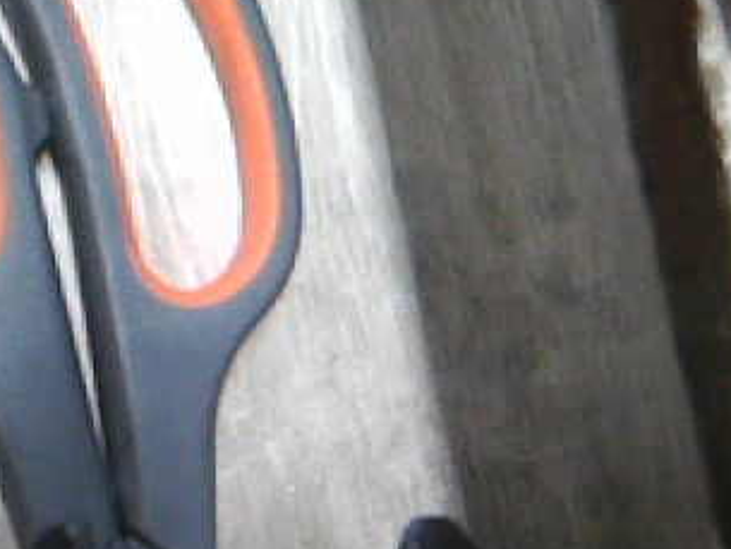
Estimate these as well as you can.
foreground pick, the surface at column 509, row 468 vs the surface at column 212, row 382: the surface at column 212, row 382
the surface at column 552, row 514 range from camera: 16.7 cm
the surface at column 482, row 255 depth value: 16.9 cm
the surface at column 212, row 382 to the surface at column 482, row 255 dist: 4.5 cm
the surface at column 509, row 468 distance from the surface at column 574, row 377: 2.8 cm
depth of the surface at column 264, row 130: 16.0 cm
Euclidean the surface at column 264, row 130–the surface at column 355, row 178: 1.9 cm
